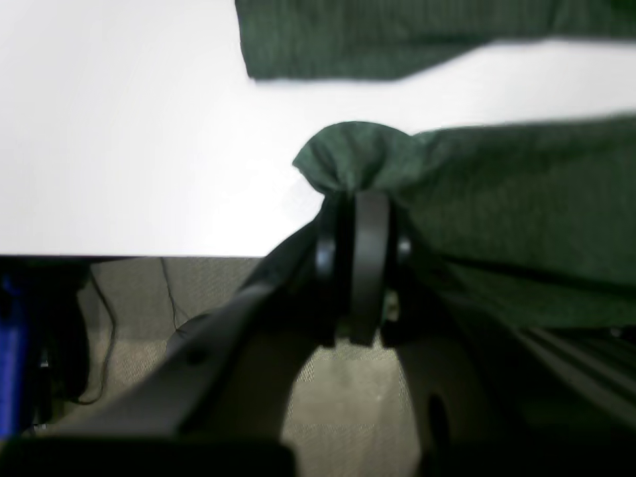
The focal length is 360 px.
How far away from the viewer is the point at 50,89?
172 millimetres

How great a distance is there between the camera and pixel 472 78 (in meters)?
0.147

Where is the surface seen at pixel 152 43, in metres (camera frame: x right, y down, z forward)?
(-0.071, -0.084, 0.165)

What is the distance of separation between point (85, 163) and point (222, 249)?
0.071 m

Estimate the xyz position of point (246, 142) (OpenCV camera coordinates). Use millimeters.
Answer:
(-30, -41, 161)

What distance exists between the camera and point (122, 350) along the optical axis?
3.159ft

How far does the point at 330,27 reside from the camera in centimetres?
15.1

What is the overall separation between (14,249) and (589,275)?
24.9cm

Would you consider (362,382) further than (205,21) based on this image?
Yes

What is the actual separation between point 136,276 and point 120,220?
88.2 centimetres

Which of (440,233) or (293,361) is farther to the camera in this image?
(440,233)

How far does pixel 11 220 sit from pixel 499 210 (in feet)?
0.696

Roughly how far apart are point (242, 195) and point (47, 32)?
11.2 cm

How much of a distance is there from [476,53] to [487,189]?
6.0 centimetres

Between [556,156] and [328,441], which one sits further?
[328,441]

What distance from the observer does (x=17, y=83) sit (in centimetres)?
17.4

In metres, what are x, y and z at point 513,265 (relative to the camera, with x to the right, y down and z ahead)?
(0.079, 0.011, 0.136)

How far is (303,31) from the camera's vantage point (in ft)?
0.503

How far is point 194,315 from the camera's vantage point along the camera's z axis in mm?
932

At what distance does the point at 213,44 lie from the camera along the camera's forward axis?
16.1 centimetres

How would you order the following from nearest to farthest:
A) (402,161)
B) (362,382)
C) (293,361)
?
(293,361) → (402,161) → (362,382)

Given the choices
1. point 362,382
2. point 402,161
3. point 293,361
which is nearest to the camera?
point 293,361

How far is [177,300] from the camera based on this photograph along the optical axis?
3.094 ft
